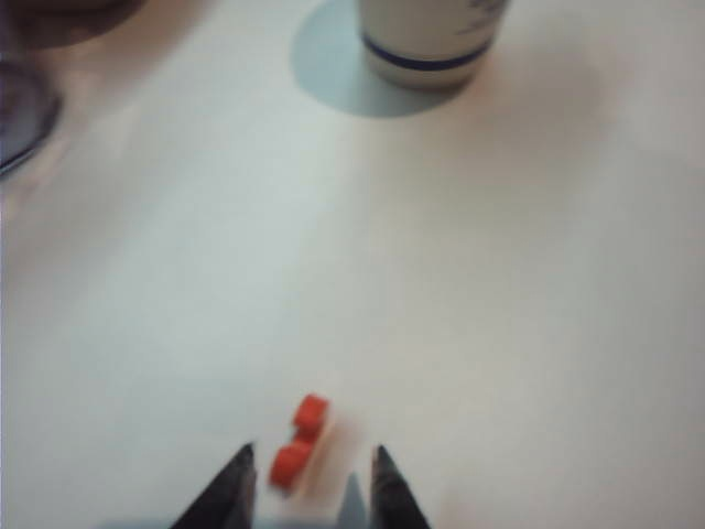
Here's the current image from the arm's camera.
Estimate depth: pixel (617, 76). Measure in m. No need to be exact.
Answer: Approximately 0.19 meters.
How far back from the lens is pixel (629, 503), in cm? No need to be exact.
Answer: Approximately 13 centimeters.
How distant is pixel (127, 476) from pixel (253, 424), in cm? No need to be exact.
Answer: It's about 4 centimeters.
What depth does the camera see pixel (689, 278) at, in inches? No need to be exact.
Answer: 6 inches or so.
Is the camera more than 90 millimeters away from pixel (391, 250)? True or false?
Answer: True.
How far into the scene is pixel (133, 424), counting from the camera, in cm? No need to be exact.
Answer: Looks like 14 centimeters.
